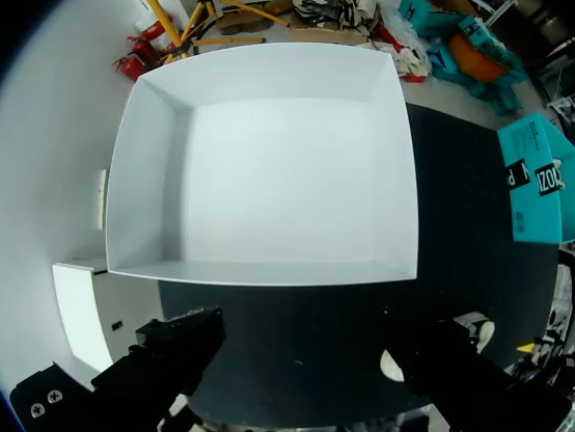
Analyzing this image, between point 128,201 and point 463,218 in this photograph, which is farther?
point 463,218

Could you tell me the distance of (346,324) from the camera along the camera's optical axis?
0.327 meters

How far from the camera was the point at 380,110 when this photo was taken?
0.944ft

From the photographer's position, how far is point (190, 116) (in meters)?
0.371

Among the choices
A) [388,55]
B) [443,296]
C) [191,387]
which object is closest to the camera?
[191,387]

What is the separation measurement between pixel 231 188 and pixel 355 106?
0.872ft

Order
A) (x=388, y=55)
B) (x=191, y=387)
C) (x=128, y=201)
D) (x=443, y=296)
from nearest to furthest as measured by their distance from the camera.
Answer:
(x=191, y=387) → (x=388, y=55) → (x=128, y=201) → (x=443, y=296)

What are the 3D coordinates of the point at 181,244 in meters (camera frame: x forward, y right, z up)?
(0.352, -0.188, -0.047)

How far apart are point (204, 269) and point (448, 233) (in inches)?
16.47

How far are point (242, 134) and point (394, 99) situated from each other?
0.251 metres

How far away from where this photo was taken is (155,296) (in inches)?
38.49

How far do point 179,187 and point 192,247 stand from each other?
11.1 cm

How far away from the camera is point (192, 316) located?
0.265 feet

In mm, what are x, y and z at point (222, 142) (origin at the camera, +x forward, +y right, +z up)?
(362, -115, 130)

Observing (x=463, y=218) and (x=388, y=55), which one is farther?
(x=463, y=218)

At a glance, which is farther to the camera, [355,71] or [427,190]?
[427,190]

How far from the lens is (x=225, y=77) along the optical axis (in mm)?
295

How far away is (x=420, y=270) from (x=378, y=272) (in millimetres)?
158

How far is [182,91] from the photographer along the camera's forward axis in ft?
1.030

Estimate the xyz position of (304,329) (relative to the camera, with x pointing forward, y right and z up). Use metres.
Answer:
(0.330, 0.027, -0.189)

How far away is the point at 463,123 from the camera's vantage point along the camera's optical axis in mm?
343

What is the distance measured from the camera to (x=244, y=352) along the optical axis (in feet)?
1.091

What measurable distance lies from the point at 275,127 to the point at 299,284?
0.889 feet
